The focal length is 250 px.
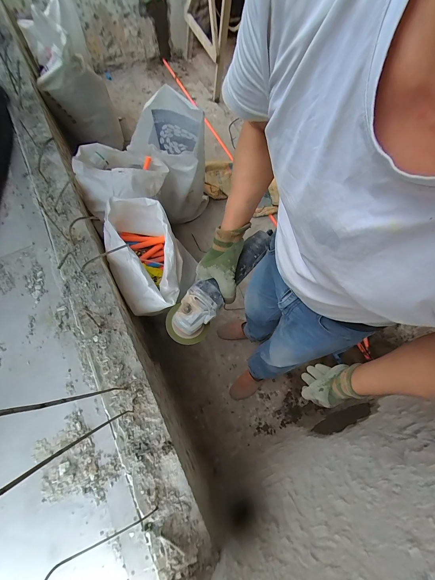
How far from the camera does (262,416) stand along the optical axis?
1.180m

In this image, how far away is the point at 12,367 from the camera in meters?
0.705

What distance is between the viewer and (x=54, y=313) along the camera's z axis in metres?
0.766

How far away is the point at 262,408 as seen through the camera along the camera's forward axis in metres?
1.195

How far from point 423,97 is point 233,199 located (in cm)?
30.8

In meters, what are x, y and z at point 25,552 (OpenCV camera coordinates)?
(-0.430, 0.589, 0.566)

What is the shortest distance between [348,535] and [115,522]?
0.500m

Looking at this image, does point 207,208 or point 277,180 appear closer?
point 277,180

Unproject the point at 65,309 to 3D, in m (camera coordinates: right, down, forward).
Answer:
(-0.463, 0.059, 0.769)

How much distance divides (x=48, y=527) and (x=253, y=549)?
0.468 metres

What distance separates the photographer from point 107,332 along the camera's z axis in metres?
0.742

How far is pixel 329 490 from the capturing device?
586 mm

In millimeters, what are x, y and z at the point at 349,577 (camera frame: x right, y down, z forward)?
(191, 417, 366)

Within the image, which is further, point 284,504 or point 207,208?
point 207,208

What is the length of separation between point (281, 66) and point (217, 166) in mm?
1645

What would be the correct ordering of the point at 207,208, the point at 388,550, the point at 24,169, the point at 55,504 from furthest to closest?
the point at 207,208 → the point at 24,169 → the point at 55,504 → the point at 388,550

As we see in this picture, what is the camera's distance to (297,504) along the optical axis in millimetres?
599

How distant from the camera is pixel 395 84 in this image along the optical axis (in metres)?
0.160

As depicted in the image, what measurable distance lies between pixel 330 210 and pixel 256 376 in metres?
1.022

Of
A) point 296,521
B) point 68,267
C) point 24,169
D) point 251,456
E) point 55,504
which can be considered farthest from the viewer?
point 251,456

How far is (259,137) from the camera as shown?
1.330 ft

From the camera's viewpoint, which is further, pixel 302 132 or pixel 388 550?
pixel 388 550

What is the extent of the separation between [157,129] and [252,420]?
1.443 metres
